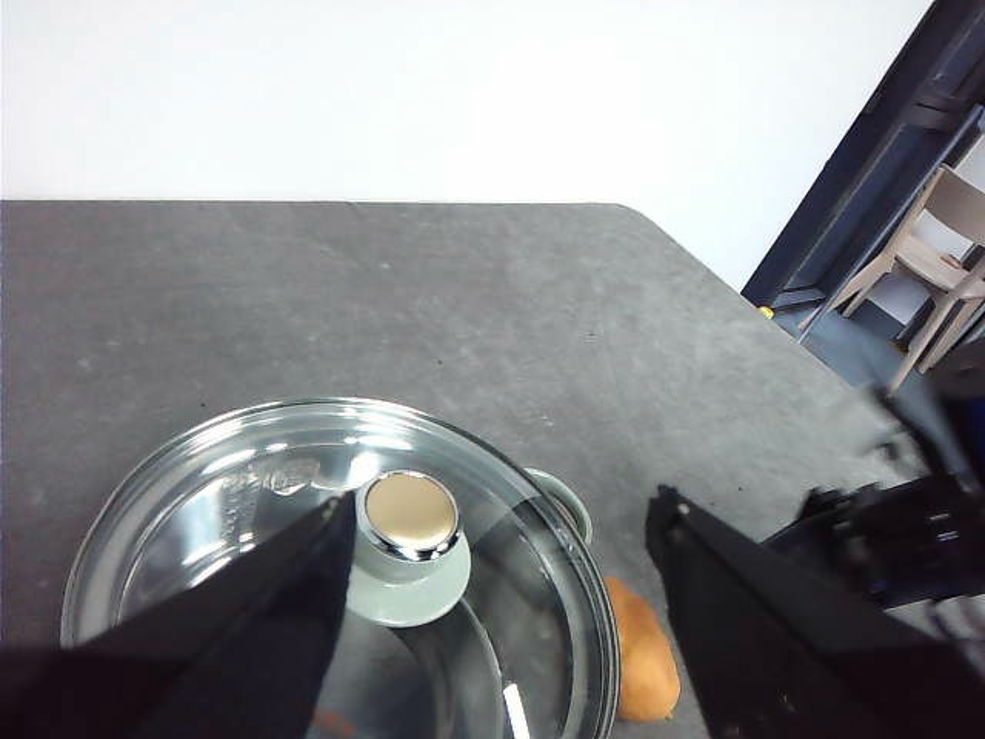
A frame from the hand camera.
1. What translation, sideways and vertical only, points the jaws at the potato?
9 cm right; 27 cm down
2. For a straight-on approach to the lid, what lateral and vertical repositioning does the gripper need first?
1 cm left; 22 cm down
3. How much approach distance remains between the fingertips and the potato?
24 cm
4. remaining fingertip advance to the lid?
22 cm
